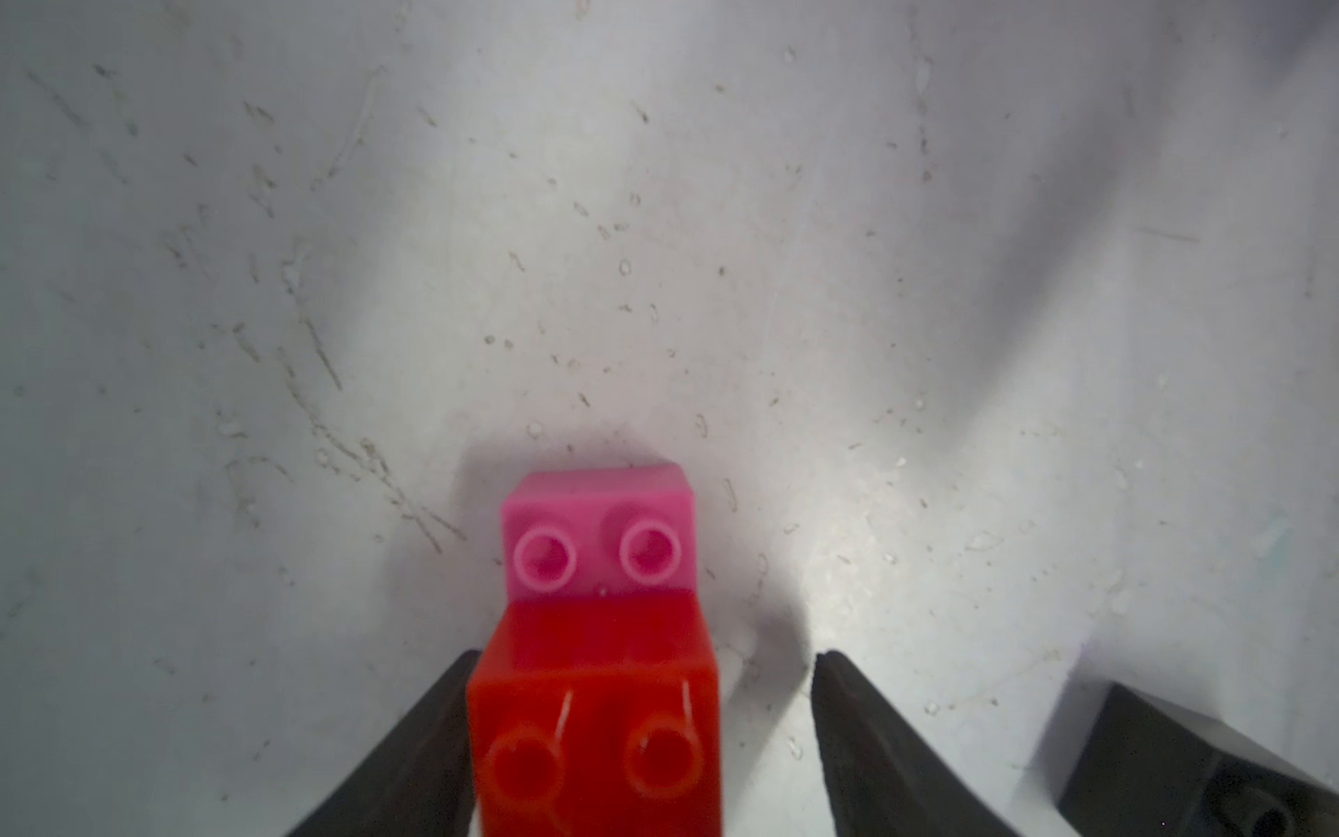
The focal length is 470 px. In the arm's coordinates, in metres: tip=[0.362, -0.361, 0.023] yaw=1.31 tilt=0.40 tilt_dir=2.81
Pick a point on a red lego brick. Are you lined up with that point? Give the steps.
Red lego brick: pixel (593, 684)
Spot straight below the gripper: (658, 665)
Error right in the image ≈ -0.009 m
Error up in the image ≈ 0.021 m (as if seen from straight overhead; perspective puts the point's pixel below the landing spot)
Image right, in the arm's axes = (cos(yaw), sin(yaw)) = (cos(1.31), sin(1.31)) = (0.258, 0.966)
Image up, in the arm's axes = (-sin(yaw), cos(yaw)) = (-0.966, 0.258)
Move = error right × image right + error up × image up = -0.009 × (0.258, 0.966) + 0.021 × (-0.966, 0.258) = (-0.023, -0.003) m
Target = tip + move = (0.362, -0.361) + (-0.023, -0.003) = (0.339, -0.364) m
Distance to move = √((-0.023)² + (-0.003)²) = 0.023 m
Lined up (within 0.02 m)? 0.023 ≥ 0.02, so no
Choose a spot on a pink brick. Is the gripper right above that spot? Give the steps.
Pink brick: pixel (597, 530)
Spot straight below the gripper: (658, 665)
Error right in the image ≈ -0.010 m
Error up in the image ≈ 0.035 m
Image right, in the arm's axes = (cos(yaw), sin(yaw)) = (cos(1.31), sin(1.31)) = (0.258, 0.966)
Image up, in the arm's axes = (-sin(yaw), cos(yaw)) = (-0.966, 0.258)
Move = error right × image right + error up × image up = -0.010 × (0.258, 0.966) + 0.035 × (-0.966, 0.258) = (-0.036, -0.001) m
Target = tip + move = (0.362, -0.361) + (-0.036, -0.001) = (0.326, -0.362) m
Distance to move = √((-0.036)² + (-0.001)²) = 0.036 m
Lined up (within 0.02 m)? 0.036 ≥ 0.02, so no
